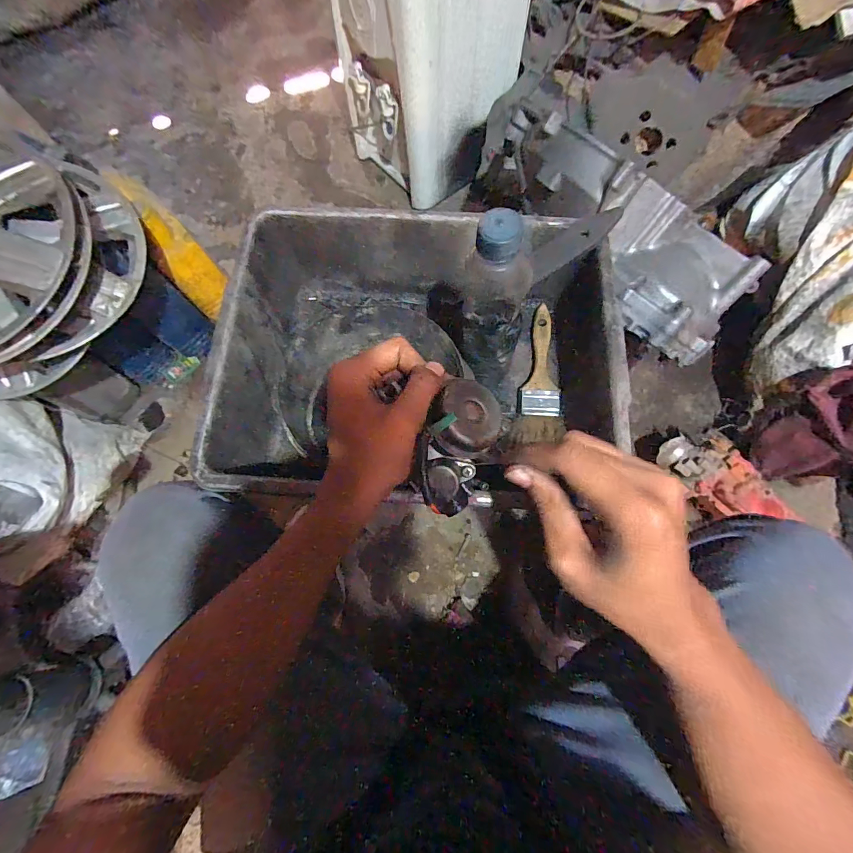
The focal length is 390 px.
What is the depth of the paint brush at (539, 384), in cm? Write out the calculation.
Edges: (537, 307), (554, 441)
True span across the line of sight ~ 16.5 cm
Span in the image = sqrt((554 - 537)**2 + (441 - 307)**2) = 135 px
Depth = focal length * true span / span in the image = 390 * 16.5 / 135 = 47.7 cm
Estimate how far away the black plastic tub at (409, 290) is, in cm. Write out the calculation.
Edges: (208, 354), (627, 354)
True span across the line of sight ~ 46.7 cm
Span in the image = 627 - 208 = 419 px
Depth = focal length * true span / span in the image = 390 * 46.7 / 419 = 43.5 cm
